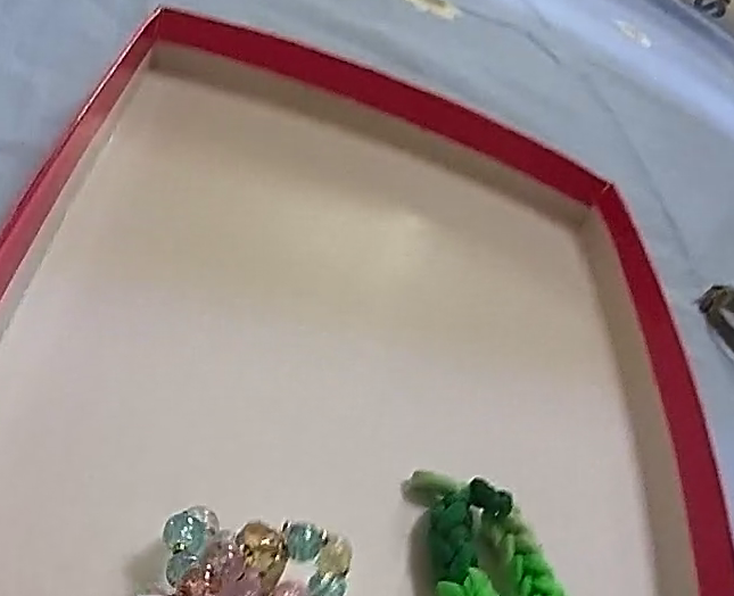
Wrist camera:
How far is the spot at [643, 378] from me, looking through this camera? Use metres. 0.248
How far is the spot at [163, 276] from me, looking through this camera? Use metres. 0.192
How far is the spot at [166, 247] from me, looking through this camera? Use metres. 0.201
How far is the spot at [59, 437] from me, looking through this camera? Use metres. 0.144
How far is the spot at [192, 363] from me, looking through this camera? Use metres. 0.175
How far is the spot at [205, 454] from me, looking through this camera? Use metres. 0.158
